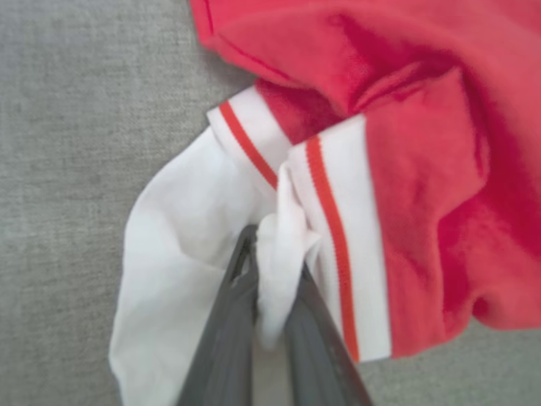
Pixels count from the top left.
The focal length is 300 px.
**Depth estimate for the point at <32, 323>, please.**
About 8.3 cm

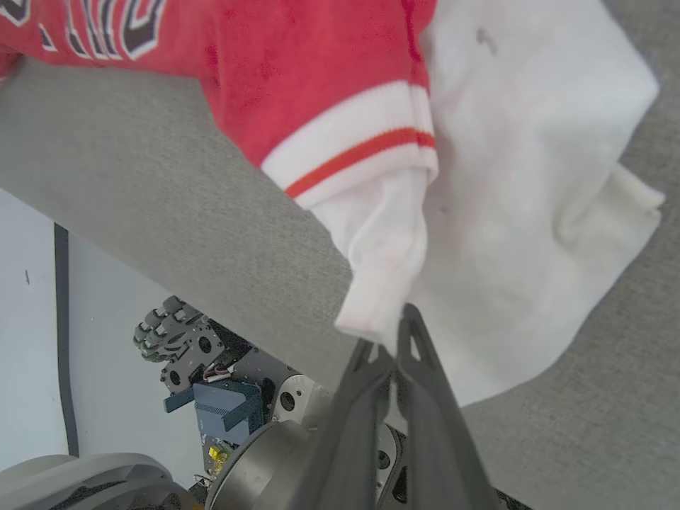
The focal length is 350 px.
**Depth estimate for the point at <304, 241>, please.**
About 14.9 cm

